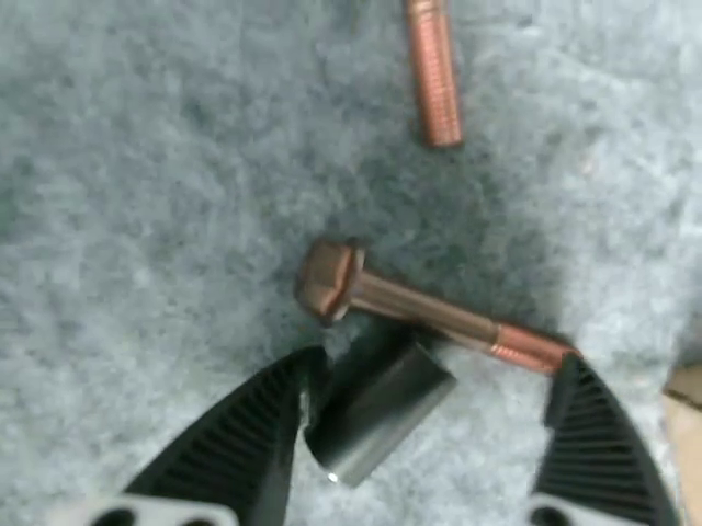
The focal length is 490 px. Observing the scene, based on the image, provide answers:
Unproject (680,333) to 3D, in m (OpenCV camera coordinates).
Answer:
(0.088, 0.020, 0.139)

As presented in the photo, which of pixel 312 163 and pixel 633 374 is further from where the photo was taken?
pixel 633 374

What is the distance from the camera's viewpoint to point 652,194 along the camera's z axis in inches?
5.16

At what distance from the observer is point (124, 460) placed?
127 mm

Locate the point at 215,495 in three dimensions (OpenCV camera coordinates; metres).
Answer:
(-0.024, 0.038, 0.081)

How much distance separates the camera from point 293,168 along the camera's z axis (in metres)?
0.118

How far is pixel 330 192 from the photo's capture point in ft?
0.394

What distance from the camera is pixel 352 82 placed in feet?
0.381

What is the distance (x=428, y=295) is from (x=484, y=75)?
0.181ft

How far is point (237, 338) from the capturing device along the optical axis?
4.90 inches

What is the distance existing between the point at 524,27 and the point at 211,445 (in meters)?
0.115

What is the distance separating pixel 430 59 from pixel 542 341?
2.97 inches

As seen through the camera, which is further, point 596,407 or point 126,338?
point 126,338

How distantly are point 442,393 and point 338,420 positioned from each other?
0.026 metres

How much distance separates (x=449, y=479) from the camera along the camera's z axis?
0.463 feet

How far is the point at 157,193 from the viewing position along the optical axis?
0.115 m

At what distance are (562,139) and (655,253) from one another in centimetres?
4.1

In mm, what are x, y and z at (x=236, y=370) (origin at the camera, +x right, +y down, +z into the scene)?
(-33, 28, 127)

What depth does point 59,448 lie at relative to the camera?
0.409 feet

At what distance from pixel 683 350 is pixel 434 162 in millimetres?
90
